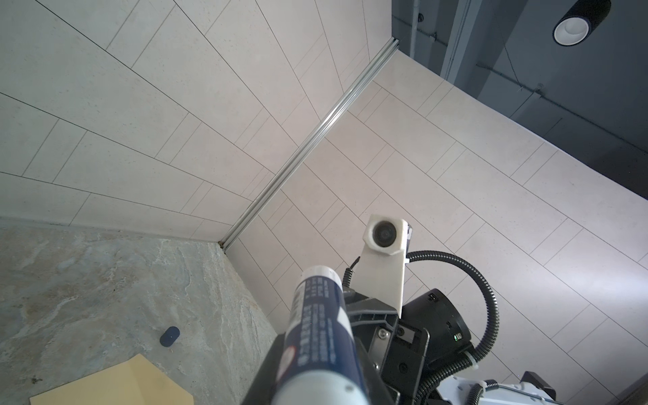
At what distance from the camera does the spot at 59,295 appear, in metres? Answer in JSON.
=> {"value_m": 0.372}
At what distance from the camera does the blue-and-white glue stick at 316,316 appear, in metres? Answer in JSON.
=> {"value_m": 0.079}
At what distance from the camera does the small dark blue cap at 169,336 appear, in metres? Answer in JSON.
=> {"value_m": 0.436}
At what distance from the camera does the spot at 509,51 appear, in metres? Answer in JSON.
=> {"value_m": 2.173}
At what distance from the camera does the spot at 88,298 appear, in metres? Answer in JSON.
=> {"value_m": 0.401}
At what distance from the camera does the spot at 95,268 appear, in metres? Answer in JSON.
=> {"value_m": 0.449}
